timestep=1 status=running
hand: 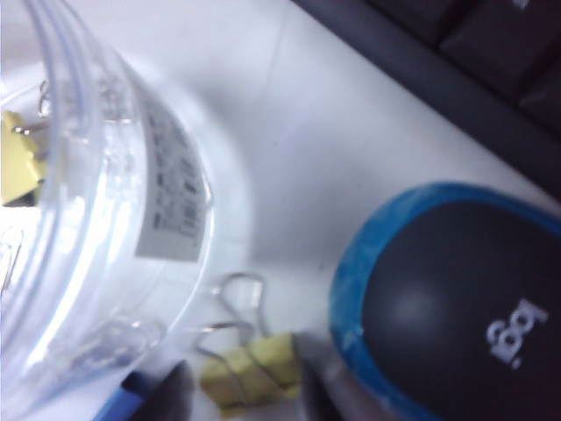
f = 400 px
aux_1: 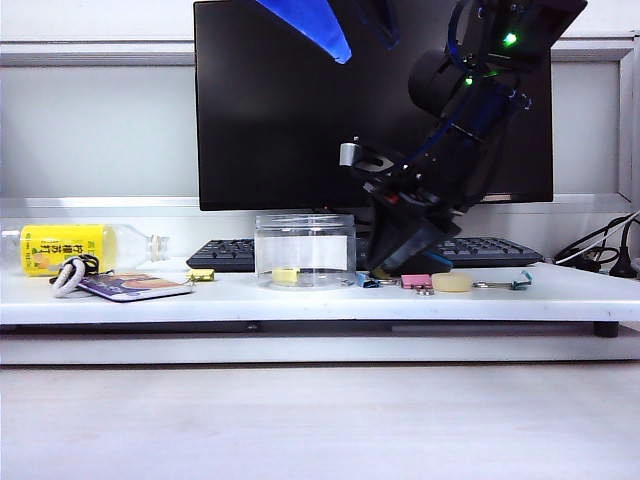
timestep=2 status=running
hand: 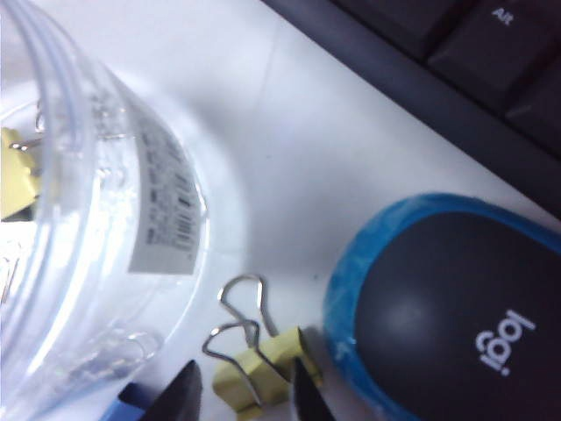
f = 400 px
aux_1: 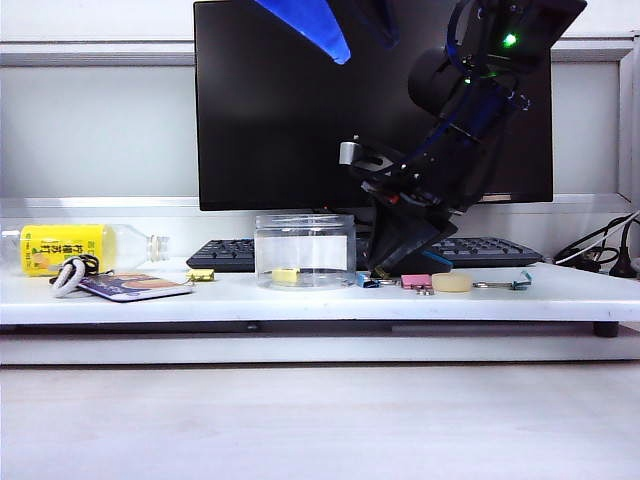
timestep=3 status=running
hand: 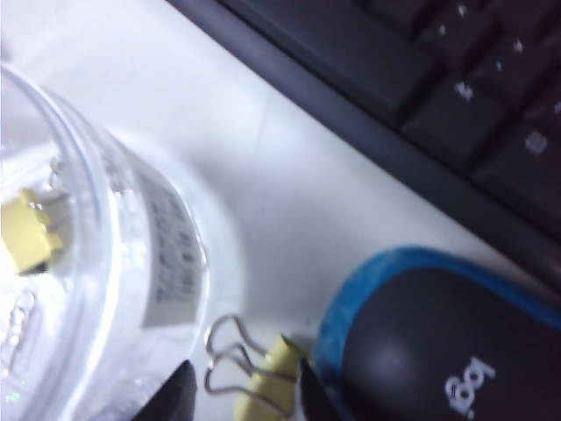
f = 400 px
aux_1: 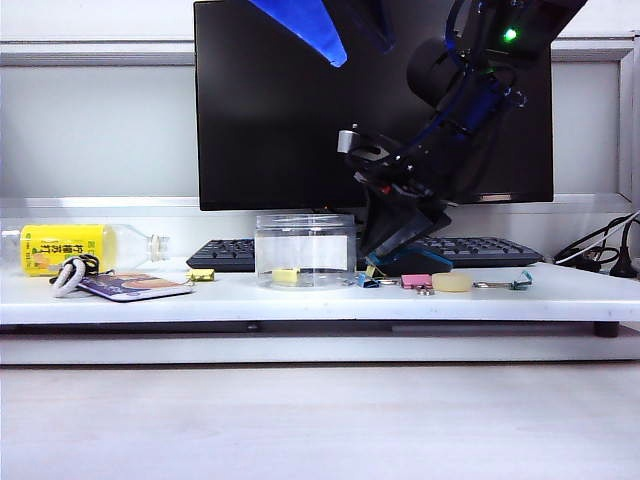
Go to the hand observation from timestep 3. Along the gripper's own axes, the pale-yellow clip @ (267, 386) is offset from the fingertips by zero centimetres to the right, three centimetres down and two centimetres forward.
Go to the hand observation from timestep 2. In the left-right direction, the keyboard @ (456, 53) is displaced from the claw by five centimetres to the right.
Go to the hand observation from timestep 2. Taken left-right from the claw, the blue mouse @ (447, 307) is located four centimetres to the right.
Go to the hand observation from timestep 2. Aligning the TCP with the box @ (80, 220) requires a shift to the left.
